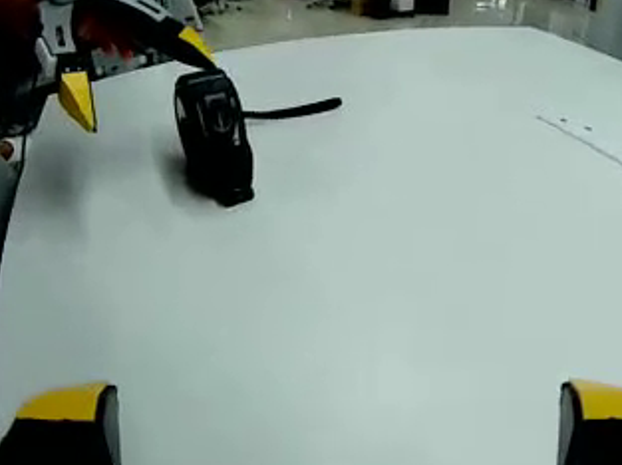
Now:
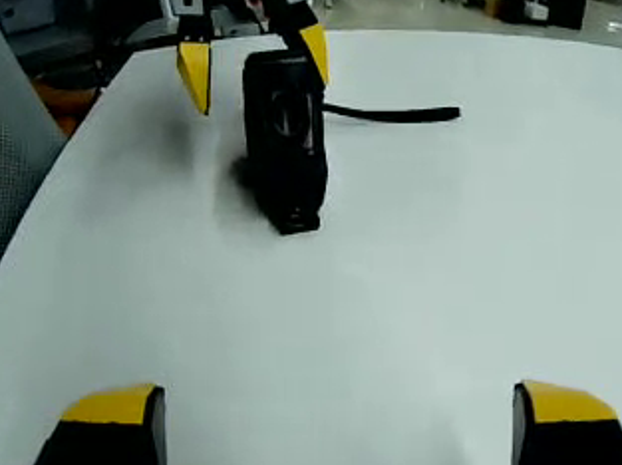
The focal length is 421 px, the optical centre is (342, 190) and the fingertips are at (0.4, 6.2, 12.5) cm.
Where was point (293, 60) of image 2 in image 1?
[214, 76]
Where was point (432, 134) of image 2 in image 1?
[324, 123]
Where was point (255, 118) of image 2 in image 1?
[192, 123]
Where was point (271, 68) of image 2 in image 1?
[198, 85]
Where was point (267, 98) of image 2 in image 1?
[203, 105]
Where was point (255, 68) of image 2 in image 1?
[186, 87]
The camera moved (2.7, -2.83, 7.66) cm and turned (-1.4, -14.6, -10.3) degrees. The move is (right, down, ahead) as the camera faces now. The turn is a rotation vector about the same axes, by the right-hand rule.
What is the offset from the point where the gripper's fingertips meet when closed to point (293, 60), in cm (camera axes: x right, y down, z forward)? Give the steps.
Match in image 1: (214, 76)
Lens distortion: too large to triangulate
Depth ≈ 23.1 cm
Right of the camera ≈ -2.8 cm
Down from the camera ≈ -7.4 cm
From the fingertips = (right, down, depth) - fingertips = (-2.8, -7.4, 23.1) - (0.4, 6.2, 12.5) = (-3.2, -13.6, 10.6) cm
Between the fingers? no
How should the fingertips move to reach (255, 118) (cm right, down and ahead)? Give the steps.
Match in image 1: (192, 123)
Lens distortion: too large to triangulate
Depth ≈ 23.3 cm
Right of the camera ≈ -5.0 cm
Down from the camera ≈ -4.1 cm
From the fingertips = (right, down, depth) - fingertips = (-5.0, -4.1, 23.3) - (0.4, 6.2, 12.5) = (-5.4, -10.3, 10.8) cm
Between the fingers? no
